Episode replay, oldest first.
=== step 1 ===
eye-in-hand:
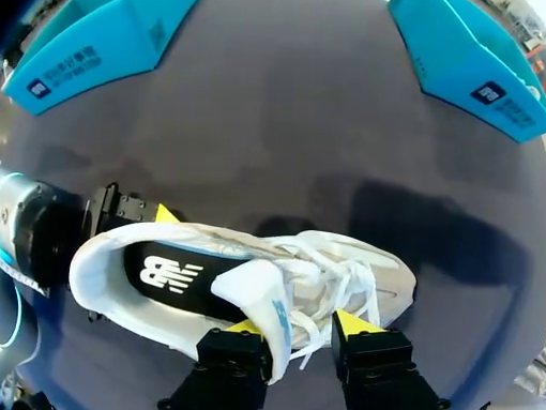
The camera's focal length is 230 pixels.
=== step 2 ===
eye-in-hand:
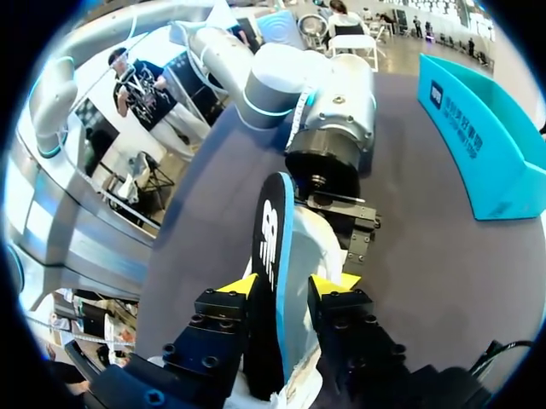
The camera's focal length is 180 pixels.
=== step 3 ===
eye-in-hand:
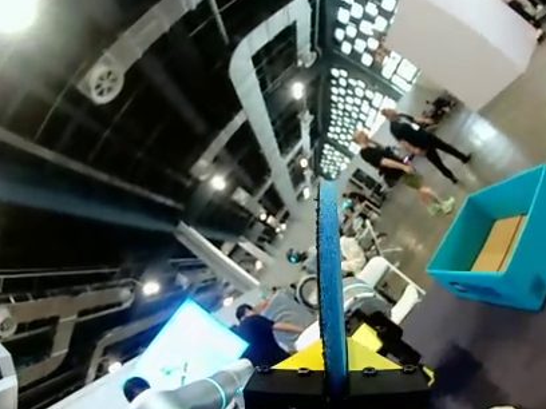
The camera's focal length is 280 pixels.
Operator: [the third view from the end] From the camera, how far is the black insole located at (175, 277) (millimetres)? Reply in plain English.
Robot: 173 mm from the camera.
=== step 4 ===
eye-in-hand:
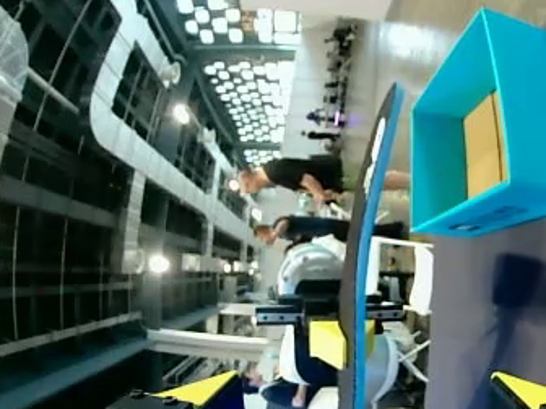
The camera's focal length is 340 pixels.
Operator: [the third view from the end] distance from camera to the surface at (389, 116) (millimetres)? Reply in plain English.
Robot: Depth: 313 mm.
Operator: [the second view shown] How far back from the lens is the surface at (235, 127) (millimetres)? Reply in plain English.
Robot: Roughly 469 mm.
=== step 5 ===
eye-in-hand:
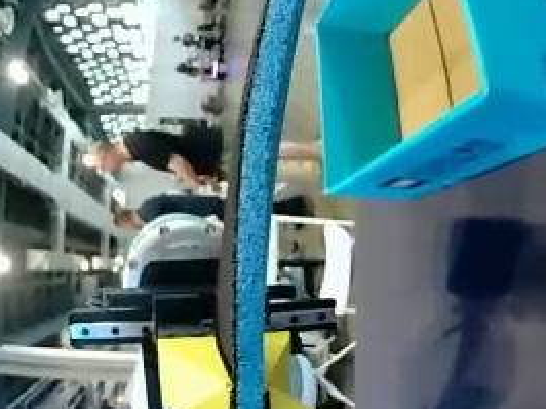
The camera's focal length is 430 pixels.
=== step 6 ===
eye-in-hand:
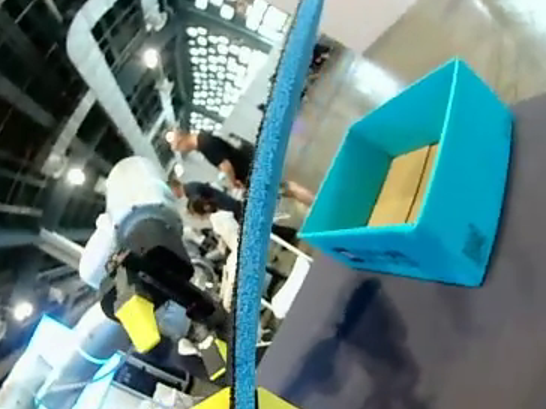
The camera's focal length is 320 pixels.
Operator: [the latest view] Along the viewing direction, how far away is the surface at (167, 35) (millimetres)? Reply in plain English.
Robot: The depth is 6652 mm.
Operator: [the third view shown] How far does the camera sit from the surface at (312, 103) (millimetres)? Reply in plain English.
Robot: The camera is 7859 mm from the surface at (312, 103).
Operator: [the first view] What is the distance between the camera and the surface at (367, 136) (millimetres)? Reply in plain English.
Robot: That's 248 mm.
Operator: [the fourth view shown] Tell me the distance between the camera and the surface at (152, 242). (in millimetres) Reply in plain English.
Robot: 6832 mm from the camera.
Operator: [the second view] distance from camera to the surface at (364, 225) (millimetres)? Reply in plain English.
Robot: 170 mm from the camera.
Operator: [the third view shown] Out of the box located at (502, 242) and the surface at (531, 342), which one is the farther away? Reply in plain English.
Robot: The box located at (502, 242) lies farther out.
